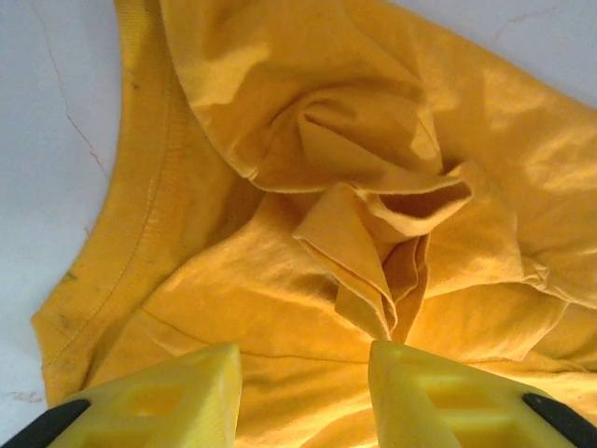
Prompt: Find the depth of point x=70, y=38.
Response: 5.6 in

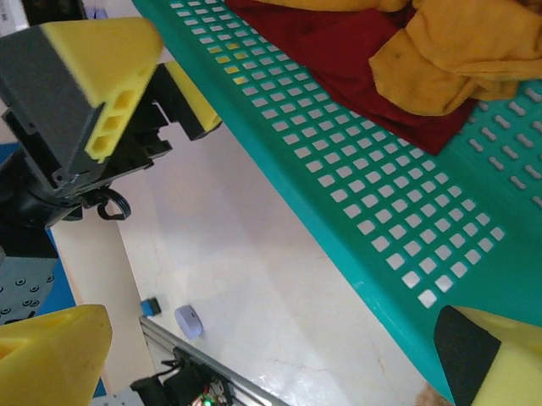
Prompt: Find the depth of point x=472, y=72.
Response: 6.4 in

